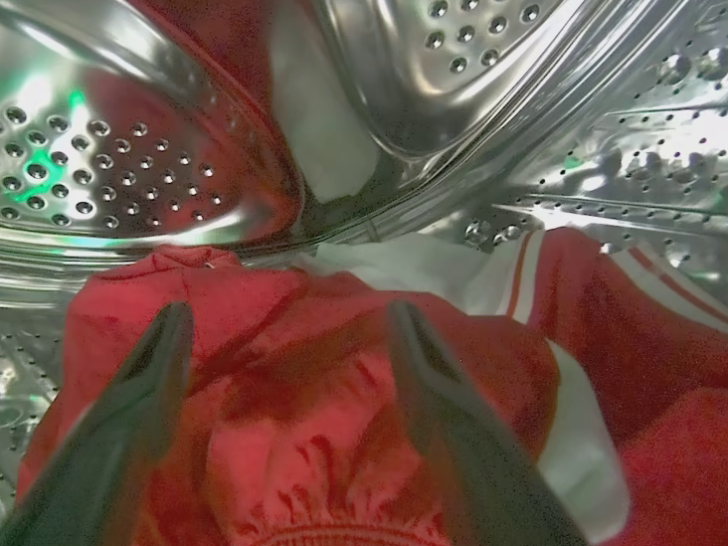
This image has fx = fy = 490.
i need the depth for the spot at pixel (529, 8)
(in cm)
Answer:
26.5 cm from the camera.
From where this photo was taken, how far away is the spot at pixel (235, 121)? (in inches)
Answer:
Roughly 10.7 in.
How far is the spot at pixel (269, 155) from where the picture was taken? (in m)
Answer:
Looks like 0.294 m.
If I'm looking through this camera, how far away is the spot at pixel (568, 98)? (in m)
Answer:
Estimated at 0.282 m.
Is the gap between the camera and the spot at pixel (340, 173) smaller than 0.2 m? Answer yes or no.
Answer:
No
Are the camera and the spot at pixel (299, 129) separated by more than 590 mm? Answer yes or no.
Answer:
No
